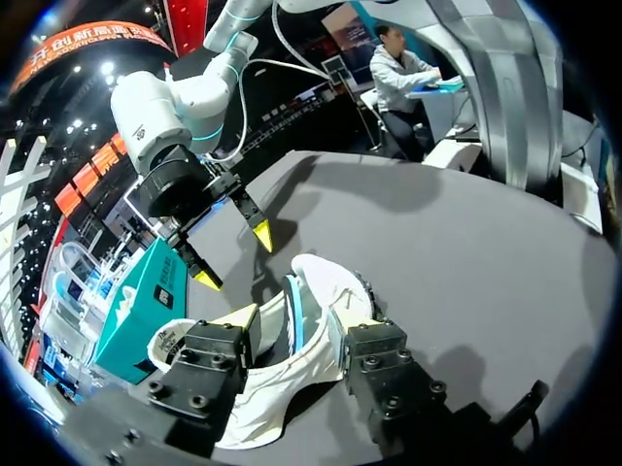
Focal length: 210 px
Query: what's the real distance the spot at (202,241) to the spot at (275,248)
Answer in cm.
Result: I get 43.4 cm.
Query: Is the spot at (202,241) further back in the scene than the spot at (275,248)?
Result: yes
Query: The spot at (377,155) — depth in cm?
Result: Looks like 203.6 cm.
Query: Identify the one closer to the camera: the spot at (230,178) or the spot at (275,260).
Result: The spot at (230,178) is closest.
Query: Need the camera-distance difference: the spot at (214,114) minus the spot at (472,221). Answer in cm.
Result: Just about 8.9 cm.
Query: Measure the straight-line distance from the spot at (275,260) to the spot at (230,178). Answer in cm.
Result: Around 20.1 cm.
